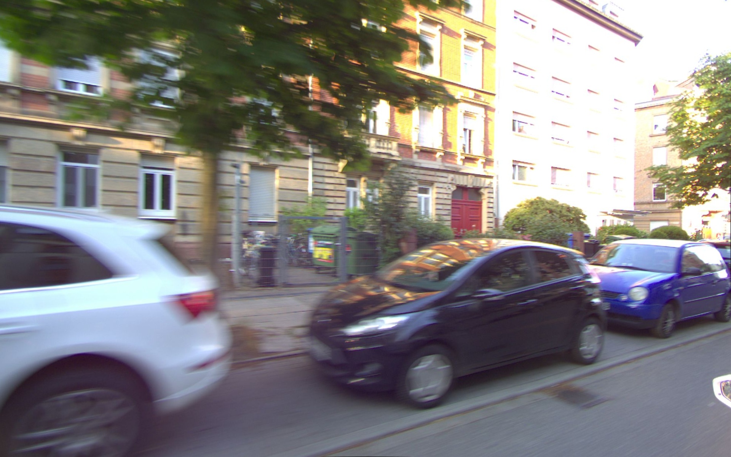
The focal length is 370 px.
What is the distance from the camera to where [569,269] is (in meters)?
4.69

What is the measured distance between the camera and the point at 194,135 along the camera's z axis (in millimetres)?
4186

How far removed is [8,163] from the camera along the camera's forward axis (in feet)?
35.6

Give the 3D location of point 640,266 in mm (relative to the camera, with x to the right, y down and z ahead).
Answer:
(5367, 671, 7396)

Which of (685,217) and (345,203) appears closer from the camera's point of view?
(345,203)

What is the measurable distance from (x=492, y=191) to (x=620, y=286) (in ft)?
52.7

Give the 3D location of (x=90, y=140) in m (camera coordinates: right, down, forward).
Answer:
(-8.76, -2.74, 11.82)

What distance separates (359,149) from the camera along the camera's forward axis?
628 cm

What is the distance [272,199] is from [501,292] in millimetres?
12639

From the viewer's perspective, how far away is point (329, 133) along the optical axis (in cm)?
551

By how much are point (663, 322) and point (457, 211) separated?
14866 mm

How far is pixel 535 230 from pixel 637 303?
29.5ft

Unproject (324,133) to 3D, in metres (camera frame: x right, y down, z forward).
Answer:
(-0.66, -1.40, 5.61)

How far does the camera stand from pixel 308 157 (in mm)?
15540

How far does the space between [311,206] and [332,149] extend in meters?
8.81

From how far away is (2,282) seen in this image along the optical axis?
208cm

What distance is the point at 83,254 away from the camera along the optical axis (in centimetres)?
237

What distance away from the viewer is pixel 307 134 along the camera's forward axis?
5.63 metres

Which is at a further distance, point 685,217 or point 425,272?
point 685,217

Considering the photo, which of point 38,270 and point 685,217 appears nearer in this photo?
point 38,270

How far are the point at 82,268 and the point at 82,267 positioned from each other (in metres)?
0.04

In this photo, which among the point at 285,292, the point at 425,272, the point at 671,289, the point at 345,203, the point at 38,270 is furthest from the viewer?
the point at 345,203

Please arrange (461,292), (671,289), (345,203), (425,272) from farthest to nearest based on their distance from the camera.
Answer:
(345,203) > (671,289) > (425,272) > (461,292)
